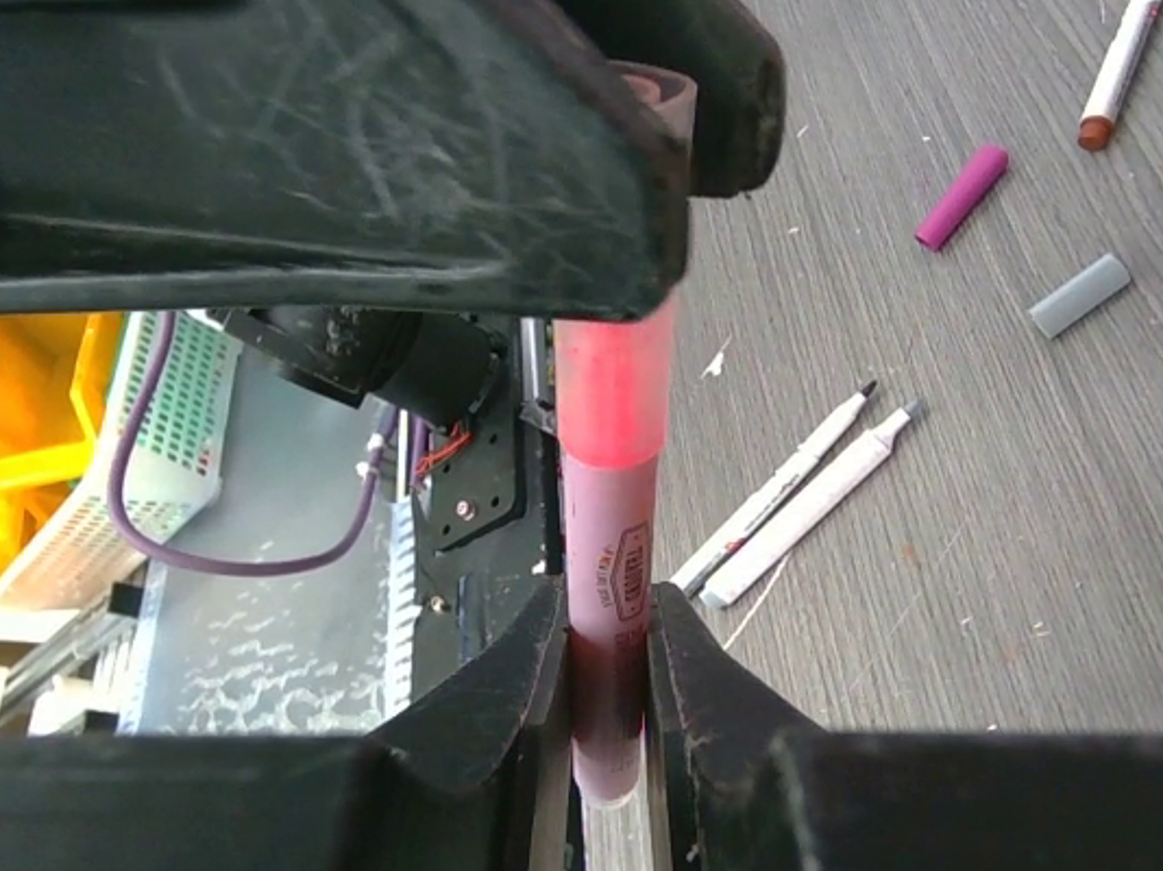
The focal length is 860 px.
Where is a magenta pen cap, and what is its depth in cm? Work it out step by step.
Location: (989, 160)
Opposite edges: (923, 242), (1001, 148)
Size in pixels = √((1001 − 923)² + (242 − 148)²) = 122 px
Actual size ≈ 4.3 cm
Distance from the camera = focal length × actual size ÷ size in pixels = 860 × 4.3 ÷ 122 = 30.3 cm
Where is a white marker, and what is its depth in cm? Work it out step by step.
Location: (874, 447)
Opposite edges: (706, 604), (920, 403)
Size in pixels = √((920 − 706)² + (604 − 403)²) = 294 px
Actual size ≈ 11.1 cm
Distance from the camera = focal length × actual size ÷ size in pixels = 860 × 11.1 ÷ 294 = 32.5 cm
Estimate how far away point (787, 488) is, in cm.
33.3
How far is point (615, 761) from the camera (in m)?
0.128
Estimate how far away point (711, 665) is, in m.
0.101
